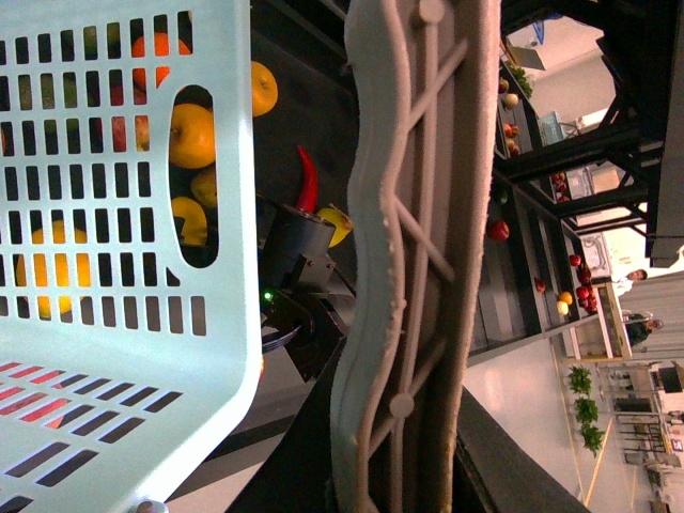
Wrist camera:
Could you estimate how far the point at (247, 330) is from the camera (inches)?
It's about 9 in away.
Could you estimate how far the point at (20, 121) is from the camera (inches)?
It's about 10 in away.
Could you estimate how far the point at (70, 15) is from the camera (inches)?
It's about 9 in away.
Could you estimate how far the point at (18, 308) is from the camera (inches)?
It's about 11 in away.
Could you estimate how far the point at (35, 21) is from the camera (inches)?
It's about 10 in away.
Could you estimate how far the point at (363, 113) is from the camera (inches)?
It's about 3 in away.
